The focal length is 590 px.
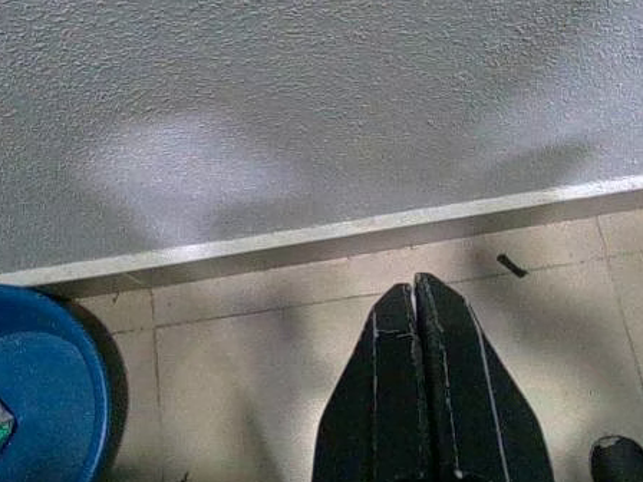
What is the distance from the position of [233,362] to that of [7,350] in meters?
0.279

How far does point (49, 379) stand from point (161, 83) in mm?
534

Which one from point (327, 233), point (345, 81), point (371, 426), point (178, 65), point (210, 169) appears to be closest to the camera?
point (371, 426)

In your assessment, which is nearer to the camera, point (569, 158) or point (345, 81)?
point (345, 81)

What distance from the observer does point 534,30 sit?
330 millimetres

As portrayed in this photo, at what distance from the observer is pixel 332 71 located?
34.2 centimetres

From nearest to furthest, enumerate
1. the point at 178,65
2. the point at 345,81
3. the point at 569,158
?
the point at 178,65, the point at 345,81, the point at 569,158

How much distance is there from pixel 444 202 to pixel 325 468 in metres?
0.590

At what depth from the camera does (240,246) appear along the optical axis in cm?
65.6

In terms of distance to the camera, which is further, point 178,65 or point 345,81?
point 345,81

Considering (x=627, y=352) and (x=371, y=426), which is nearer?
(x=371, y=426)

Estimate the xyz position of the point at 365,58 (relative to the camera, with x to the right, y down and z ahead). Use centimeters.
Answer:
(2.5, -10.6, 33.4)

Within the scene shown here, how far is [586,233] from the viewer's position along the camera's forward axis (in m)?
0.760

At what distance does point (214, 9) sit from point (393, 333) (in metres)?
0.232

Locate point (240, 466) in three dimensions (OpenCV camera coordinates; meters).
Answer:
(-0.098, 0.273, 0.712)

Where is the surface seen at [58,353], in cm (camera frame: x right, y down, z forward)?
(-32.6, 13.9, 73.0)

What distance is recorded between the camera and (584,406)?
703 millimetres

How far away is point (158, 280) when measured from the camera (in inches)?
28.90

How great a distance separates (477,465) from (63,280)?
26.69 inches

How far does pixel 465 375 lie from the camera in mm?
78

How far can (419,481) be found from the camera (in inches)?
2.71

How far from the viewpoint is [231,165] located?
46.0 cm

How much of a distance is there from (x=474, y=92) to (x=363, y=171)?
5.57 inches
